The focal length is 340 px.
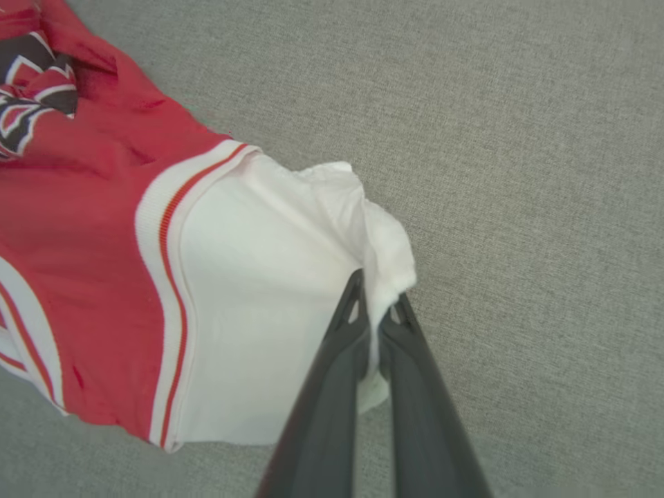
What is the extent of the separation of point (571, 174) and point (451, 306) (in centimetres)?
9.9

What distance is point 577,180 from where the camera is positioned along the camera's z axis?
0.562ft

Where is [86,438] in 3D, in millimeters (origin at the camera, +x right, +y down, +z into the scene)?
(-131, 101, 187)

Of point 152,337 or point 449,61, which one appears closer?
point 152,337

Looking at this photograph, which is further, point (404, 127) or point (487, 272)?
point (404, 127)

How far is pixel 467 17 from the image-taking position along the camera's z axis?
0.664 feet

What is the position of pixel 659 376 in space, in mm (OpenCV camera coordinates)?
(161, 63, 150)

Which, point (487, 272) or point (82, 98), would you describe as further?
point (82, 98)

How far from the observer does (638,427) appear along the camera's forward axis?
14.7 centimetres

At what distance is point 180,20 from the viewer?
223 mm

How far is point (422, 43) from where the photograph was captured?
0.200m

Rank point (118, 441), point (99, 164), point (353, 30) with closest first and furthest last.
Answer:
point (99, 164) < point (118, 441) < point (353, 30)

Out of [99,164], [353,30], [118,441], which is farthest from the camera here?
[353,30]

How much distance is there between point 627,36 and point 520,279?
6.89 inches

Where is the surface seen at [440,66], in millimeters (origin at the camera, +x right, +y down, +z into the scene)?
(64, -108, 195)

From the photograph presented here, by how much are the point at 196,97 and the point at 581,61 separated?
23.1 cm

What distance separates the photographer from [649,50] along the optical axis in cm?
18.5

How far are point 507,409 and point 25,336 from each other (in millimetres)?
238

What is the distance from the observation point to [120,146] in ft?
0.528

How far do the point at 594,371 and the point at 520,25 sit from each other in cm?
20.4

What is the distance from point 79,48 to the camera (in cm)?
20.1

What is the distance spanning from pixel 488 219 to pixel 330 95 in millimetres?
114

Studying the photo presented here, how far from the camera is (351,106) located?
0.638 feet
